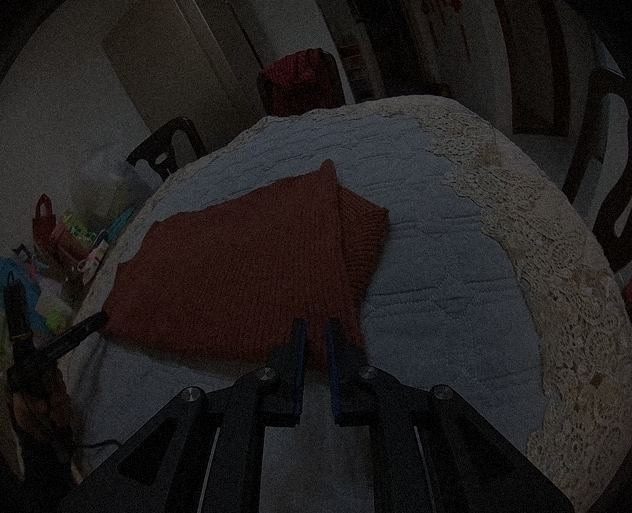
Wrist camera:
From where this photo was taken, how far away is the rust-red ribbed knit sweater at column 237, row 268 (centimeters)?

Approximately 18.5 centimetres

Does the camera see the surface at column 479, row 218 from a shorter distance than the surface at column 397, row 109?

Yep

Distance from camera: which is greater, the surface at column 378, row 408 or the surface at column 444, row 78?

The surface at column 444, row 78

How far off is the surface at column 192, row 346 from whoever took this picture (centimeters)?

Approximately 15.3 centimetres

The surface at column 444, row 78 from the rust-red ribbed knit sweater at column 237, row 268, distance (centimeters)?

Approximately 339.6 centimetres

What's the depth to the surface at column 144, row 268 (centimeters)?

Approximately 25.5 centimetres

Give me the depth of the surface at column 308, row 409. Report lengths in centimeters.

Approximately 11.5 centimetres

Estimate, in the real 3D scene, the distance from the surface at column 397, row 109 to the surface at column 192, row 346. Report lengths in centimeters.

Approximately 44.8 centimetres

